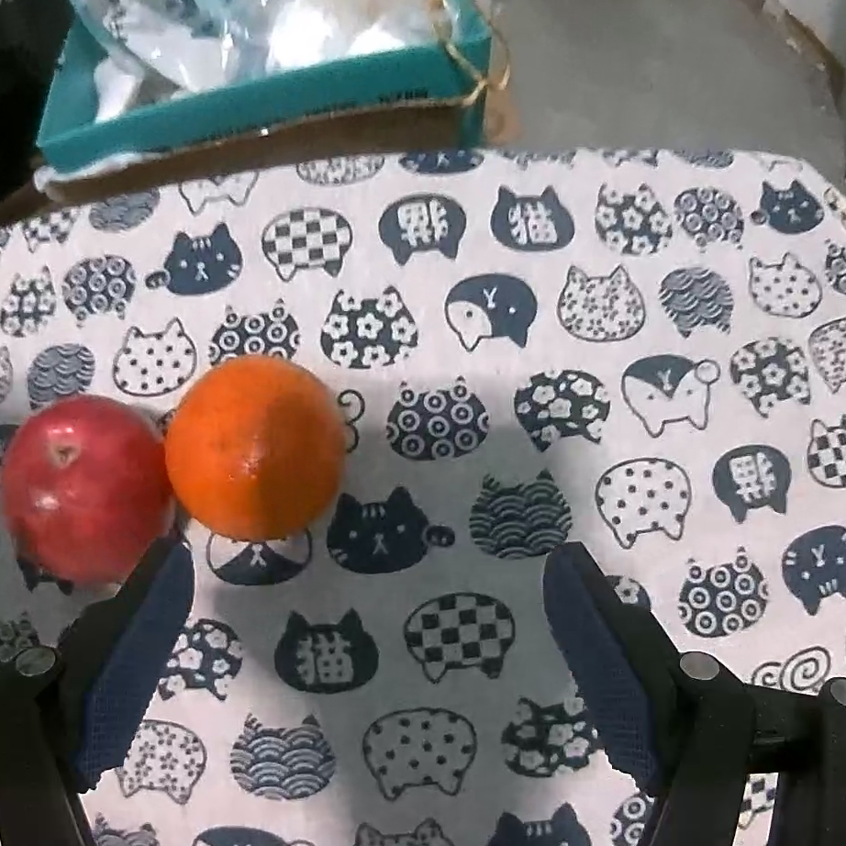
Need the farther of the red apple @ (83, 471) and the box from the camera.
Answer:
box
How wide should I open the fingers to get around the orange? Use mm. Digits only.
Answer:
62
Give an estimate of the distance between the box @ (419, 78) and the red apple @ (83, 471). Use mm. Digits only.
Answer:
345
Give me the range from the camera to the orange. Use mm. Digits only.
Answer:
176
